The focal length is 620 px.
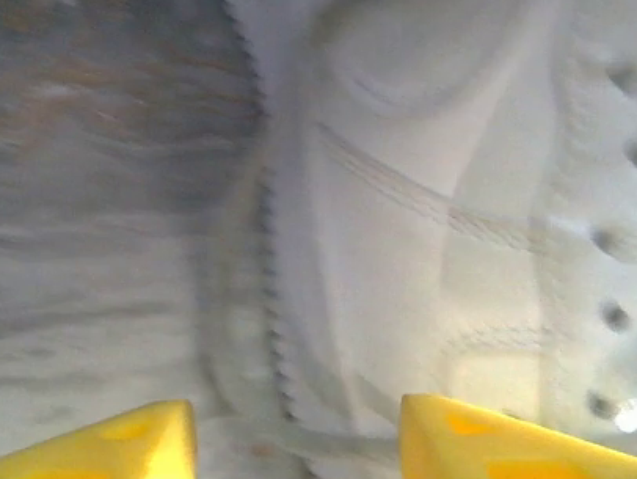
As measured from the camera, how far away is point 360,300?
0.120 m

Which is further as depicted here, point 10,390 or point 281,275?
point 281,275

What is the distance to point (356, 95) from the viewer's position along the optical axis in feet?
0.347

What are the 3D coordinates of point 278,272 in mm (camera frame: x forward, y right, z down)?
(143, -9, 7)

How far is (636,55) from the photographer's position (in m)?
0.092

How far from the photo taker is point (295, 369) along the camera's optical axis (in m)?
0.142

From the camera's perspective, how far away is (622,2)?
3.47 inches

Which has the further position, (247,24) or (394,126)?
(247,24)

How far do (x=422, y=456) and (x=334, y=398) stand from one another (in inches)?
1.93

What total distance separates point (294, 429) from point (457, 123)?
0.283 ft

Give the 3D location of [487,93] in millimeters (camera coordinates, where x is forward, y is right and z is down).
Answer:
(96, 26, -23)

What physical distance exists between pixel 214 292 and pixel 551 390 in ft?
0.239

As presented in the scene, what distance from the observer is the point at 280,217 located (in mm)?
142

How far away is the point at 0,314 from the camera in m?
0.115

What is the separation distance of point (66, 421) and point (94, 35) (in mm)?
81

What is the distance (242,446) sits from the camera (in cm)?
14.2

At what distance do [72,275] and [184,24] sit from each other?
6.4 cm

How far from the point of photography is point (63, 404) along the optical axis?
0.395 feet

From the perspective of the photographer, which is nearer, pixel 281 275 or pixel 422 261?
pixel 422 261

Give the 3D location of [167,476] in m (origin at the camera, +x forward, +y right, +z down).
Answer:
(0.079, -0.019, 0.030)

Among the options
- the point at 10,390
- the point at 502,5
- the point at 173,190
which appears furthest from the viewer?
the point at 173,190

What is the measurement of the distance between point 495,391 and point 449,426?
30 millimetres

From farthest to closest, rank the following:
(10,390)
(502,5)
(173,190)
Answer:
(173,190) → (10,390) → (502,5)
